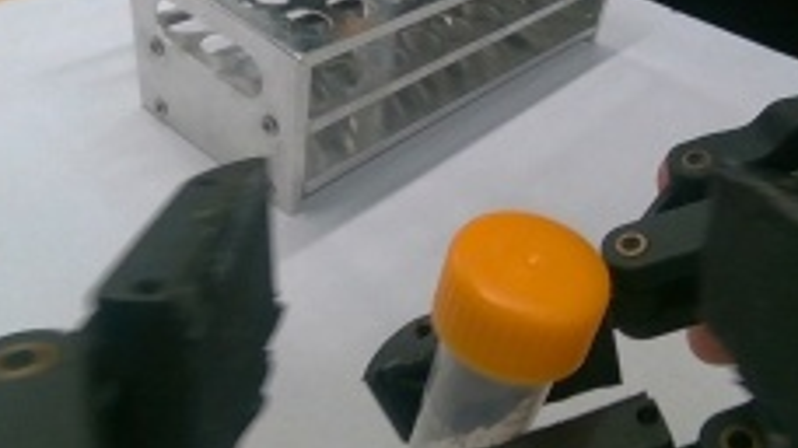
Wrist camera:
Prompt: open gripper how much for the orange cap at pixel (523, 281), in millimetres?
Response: 17 millimetres

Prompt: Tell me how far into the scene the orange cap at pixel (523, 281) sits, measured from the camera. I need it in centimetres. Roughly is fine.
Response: That's 8 centimetres.

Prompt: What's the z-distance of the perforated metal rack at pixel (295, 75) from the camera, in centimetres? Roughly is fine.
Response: The camera is 26 centimetres from the perforated metal rack at pixel (295, 75).

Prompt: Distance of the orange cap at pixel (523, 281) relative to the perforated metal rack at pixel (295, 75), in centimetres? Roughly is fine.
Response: About 20 centimetres, straight-line.

